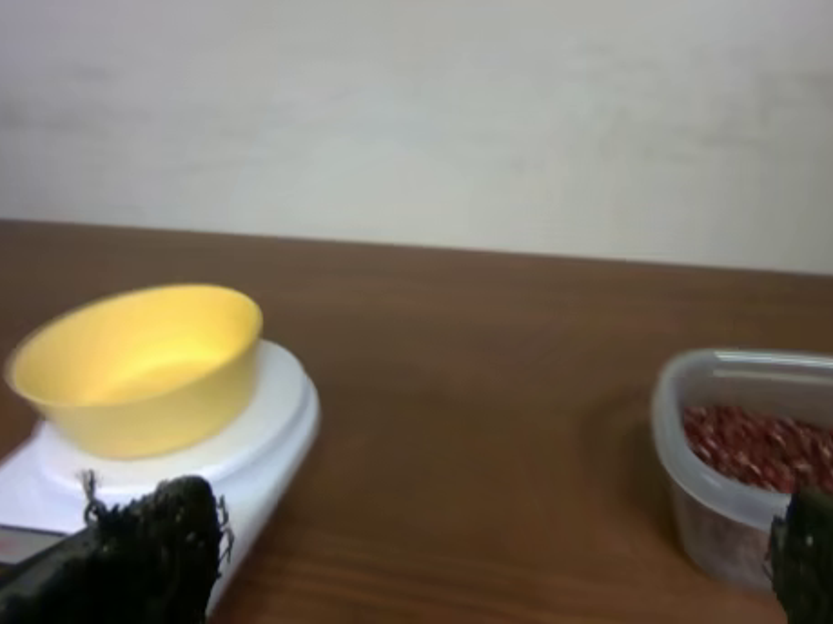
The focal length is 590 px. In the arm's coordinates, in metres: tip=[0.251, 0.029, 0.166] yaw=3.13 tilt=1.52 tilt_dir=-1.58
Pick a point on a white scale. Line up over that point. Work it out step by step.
White scale: at (24, 505)
Spot straight below the gripper: below the picture
Offset right in the picture: about -0.245 m
Offset up in the picture: about 0.142 m
Picture right, in the arm's axes = (cos(yaw), sin(yaw)) = (cos(3.13), sin(3.13)) = (-1.000, 0.012)
Picture up, in the arm's axes = (-sin(yaw), cos(yaw)) = (-0.012, -1.000)
Move = offset right * picture right + offset up * picture up = -0.245 * (-1.000, 0.012) + 0.142 * (-0.012, -1.000) = (0.243, -0.145) m
Goal = tip + move = (0.251, 0.029) + (0.243, -0.145) = (0.494, -0.116) m
Length of the move = sqrt(0.243^2 + (-0.145)^2) = 0.283 m
Already lined up (within 0.02 m)? 0.283 >= 0.02, so no
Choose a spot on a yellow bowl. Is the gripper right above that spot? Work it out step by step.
Yellow bowl: at (133, 370)
Spot straight below the gripper: below the picture
Offset right in the picture: about -0.234 m
Offset up in the picture: about 0.230 m
Picture right, in the arm's axes = (cos(yaw), sin(yaw)) = (cos(3.13), sin(3.13)) = (-1.000, 0.012)
Picture up, in the arm's axes = (-sin(yaw), cos(yaw)) = (-0.012, -1.000)
Move = offset right * picture right + offset up * picture up = -0.234 * (-1.000, 0.012) + 0.230 * (-0.012, -1.000) = (0.231, -0.233) m
Goal = tip + move = (0.251, 0.029) + (0.231, -0.233) = (0.482, -0.204) m
Length of the move = sqrt(0.231^2 + (-0.233)^2) = 0.328 m
Lined up (within 0.02 m)? 0.328 >= 0.02, so no
